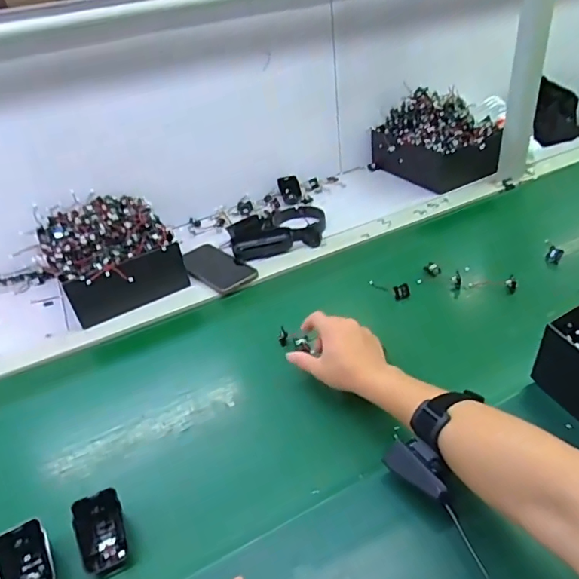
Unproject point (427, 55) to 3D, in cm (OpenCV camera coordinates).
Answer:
(29.4, -49.9, 105.7)

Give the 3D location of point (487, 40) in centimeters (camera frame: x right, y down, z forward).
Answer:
(39.4, -49.5, 98.1)

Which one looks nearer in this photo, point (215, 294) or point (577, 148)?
point (215, 294)

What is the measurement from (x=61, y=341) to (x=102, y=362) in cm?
8.0

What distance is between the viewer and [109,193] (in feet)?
3.010

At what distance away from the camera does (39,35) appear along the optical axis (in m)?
0.778

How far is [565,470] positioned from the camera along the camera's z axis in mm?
341

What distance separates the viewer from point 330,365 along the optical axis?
22.00 inches

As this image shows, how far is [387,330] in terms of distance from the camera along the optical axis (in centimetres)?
75.2

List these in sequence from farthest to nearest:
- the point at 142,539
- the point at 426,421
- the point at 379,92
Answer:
the point at 379,92
the point at 142,539
the point at 426,421

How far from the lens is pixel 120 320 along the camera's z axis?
789 millimetres

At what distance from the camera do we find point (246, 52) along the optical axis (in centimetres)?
92.6

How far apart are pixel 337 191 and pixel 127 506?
76.2 cm

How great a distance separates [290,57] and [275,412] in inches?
28.29

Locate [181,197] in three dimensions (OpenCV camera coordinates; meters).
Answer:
(-0.211, -0.178, 0.975)

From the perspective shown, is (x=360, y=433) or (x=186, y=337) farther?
(x=186, y=337)

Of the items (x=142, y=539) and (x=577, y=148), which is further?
(x=577, y=148)

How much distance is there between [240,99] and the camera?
0.963 metres

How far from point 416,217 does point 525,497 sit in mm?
661

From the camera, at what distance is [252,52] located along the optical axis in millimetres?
931

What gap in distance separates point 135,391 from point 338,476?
0.409 meters

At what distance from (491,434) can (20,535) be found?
436 mm

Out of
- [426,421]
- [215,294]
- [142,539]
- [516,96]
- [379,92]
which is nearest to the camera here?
[426,421]
